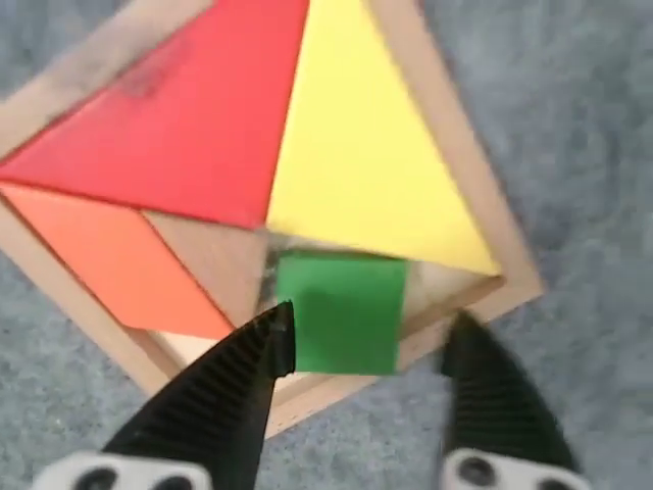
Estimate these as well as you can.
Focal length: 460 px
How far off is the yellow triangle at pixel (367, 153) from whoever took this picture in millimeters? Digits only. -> 121
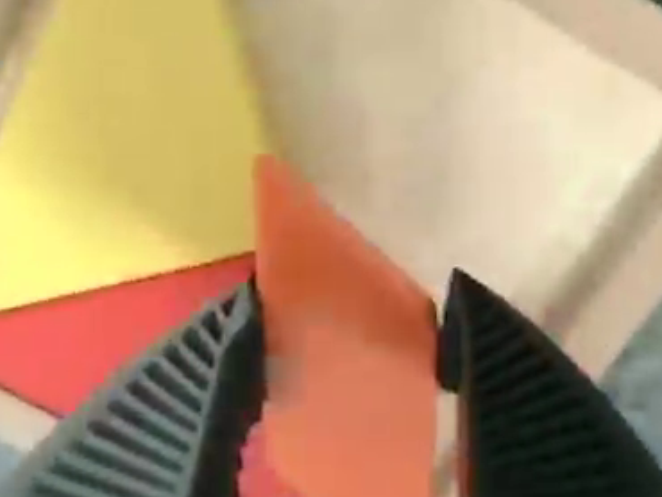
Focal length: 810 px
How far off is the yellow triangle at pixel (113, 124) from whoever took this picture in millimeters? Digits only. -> 131
